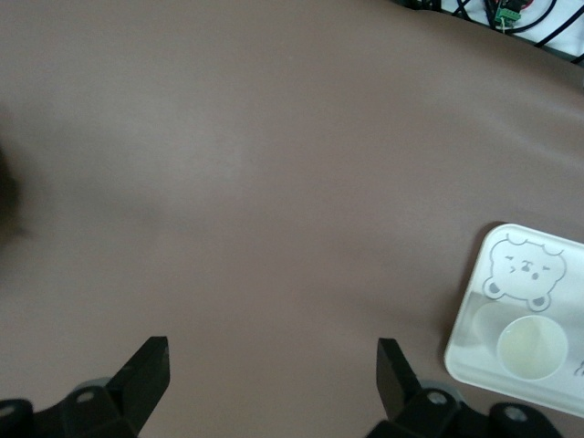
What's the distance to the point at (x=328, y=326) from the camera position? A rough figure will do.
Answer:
about 19 inches
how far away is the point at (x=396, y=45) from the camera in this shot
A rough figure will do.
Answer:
about 18 inches
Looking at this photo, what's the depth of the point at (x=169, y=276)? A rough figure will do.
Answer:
about 19 inches
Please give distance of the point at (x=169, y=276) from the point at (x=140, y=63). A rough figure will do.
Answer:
about 11 inches
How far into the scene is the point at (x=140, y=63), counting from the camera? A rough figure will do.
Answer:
about 18 inches
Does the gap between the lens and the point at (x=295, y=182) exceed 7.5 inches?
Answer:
yes
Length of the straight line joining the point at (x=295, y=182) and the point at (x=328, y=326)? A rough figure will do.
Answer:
about 8 inches
